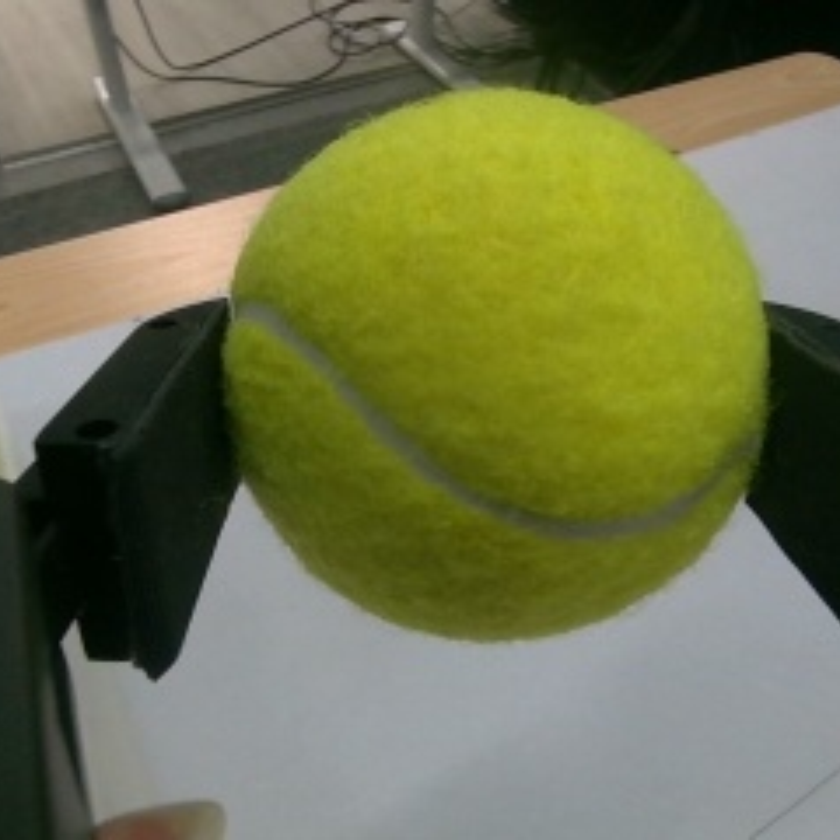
the tennis ball at (495, 341) width, estimated (millimeters): 66
the tennis ball at (495, 341) range from camera (millimeters): 78
